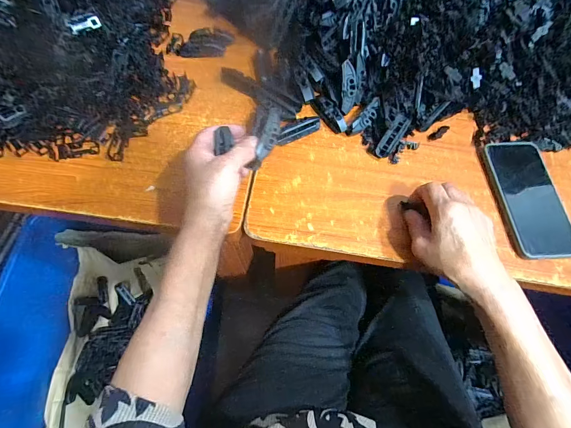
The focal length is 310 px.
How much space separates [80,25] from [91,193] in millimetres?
259

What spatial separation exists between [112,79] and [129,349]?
374 mm

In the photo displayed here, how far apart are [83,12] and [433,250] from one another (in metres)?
0.585

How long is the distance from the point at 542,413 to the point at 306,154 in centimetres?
36.0

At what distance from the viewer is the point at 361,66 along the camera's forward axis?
1.456 feet

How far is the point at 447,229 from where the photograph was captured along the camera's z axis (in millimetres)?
317

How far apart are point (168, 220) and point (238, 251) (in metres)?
0.340

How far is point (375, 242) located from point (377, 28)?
0.312 metres

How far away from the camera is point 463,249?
0.307m

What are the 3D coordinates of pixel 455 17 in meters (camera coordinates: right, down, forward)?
(0.230, -0.267, 0.420)

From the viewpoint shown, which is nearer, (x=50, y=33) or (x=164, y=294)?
(x=164, y=294)

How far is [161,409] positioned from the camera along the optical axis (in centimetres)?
27.9

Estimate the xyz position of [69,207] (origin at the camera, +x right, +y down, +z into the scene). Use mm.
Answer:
(-276, -9, 397)

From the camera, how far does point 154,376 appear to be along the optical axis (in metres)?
0.283

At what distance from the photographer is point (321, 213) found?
39.3cm

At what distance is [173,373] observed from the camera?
293 mm

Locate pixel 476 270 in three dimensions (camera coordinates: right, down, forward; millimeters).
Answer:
(185, 55, 300)

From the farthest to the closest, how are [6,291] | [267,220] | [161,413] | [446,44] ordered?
[6,291], [446,44], [267,220], [161,413]

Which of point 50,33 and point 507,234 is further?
point 50,33

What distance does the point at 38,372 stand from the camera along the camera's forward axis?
28.88 inches

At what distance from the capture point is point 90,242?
0.772 metres

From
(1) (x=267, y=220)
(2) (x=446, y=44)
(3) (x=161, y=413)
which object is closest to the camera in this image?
(3) (x=161, y=413)

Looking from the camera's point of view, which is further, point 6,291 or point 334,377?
point 6,291
